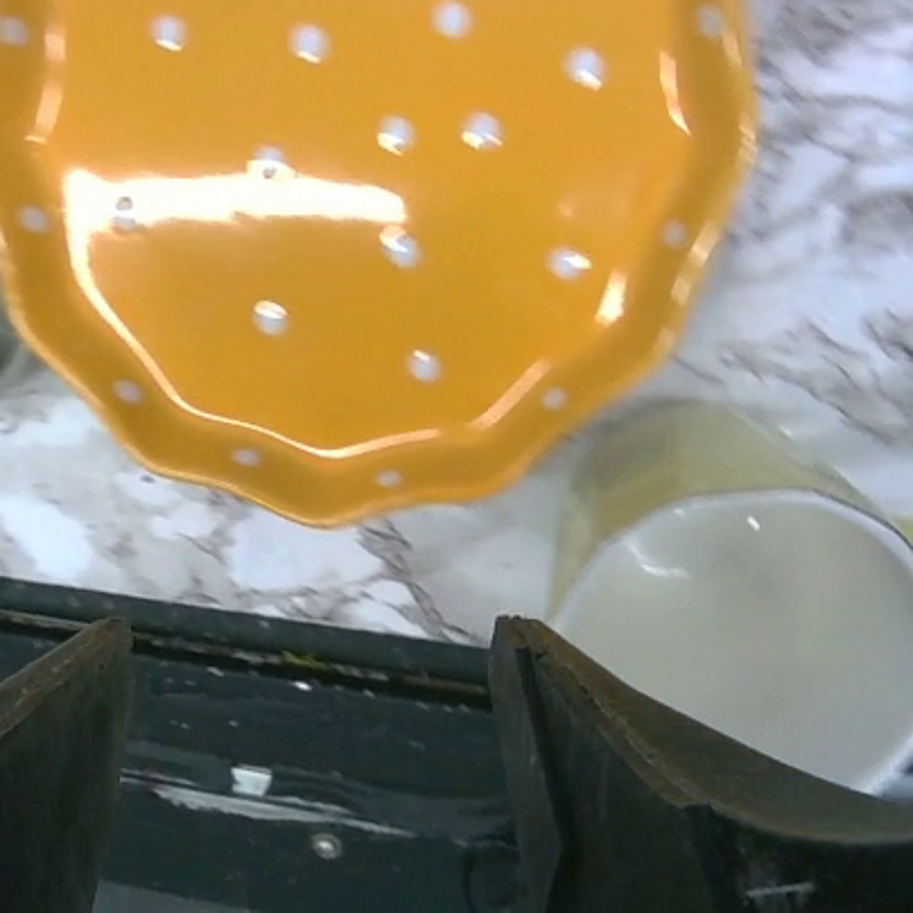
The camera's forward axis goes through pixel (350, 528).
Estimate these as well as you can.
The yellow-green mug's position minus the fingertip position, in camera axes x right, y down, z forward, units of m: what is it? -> (0.135, -0.002, 0.148)
